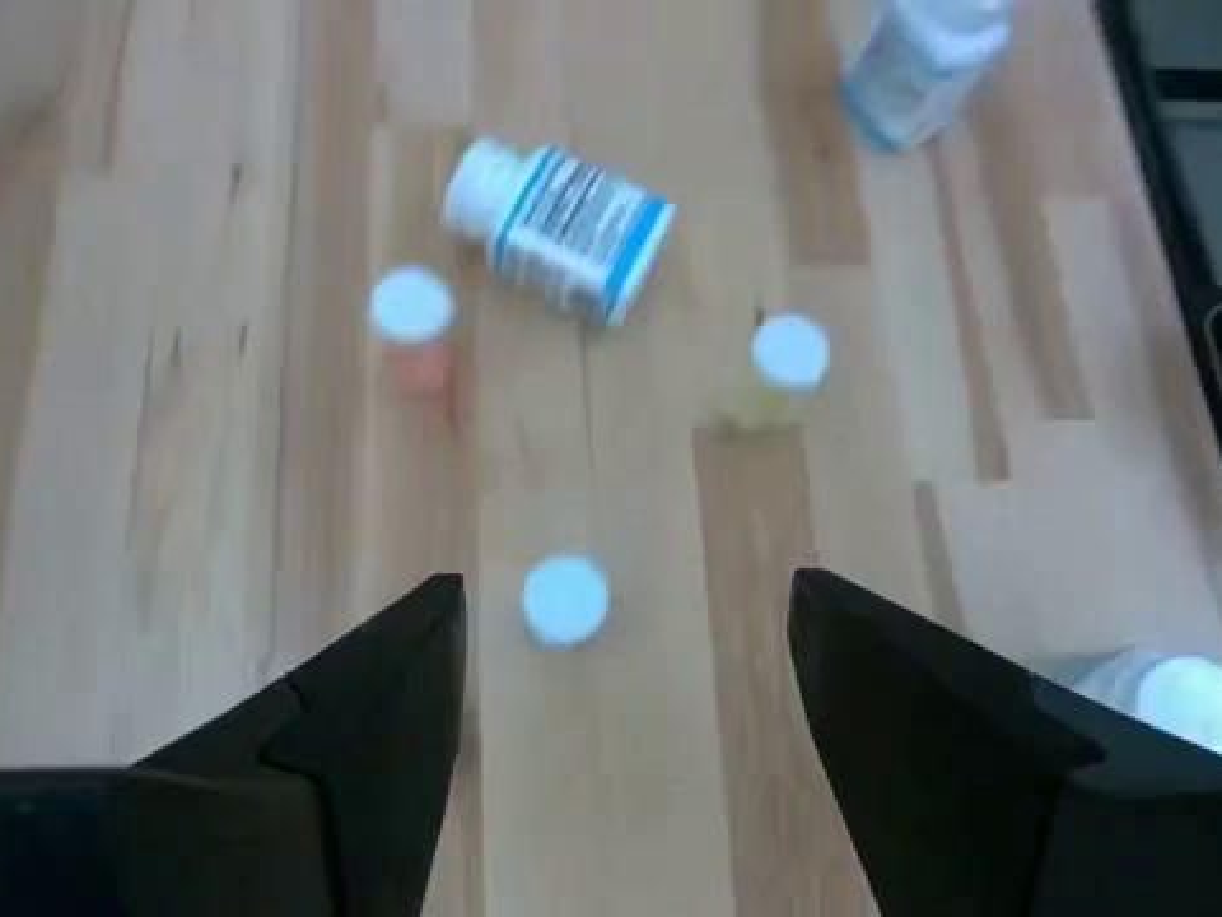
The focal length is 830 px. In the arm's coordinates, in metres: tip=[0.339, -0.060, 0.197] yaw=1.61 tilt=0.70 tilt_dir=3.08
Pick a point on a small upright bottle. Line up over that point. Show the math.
Small upright bottle: pixel (566, 604)
Where the gripper would land: (536, 707)
Error right in the image ≈ 0.005 m
Error up in the image ≈ 0.026 m
Image right, in the arm's axes = (cos(yaw), sin(yaw)) = (cos(1.61), sin(1.61)) = (-0.039, 0.999)
Image up, in the arm's axes = (-sin(yaw), cos(yaw)) = (-0.999, -0.039)
Move = error right * image right + error up * image up = 0.005 * (-0.039, 0.999) + 0.026 * (-0.999, -0.039) = (-0.026, 0.004) m
Target = tip + move = (0.339, -0.060) + (-0.026, 0.004) = (0.313, -0.056) m
Distance to move = sqrt((-0.026)^2 + 0.004^2) = 0.026 m
Lined up before moving (within 0.02 m)? 0.026 >= 0.02, so no
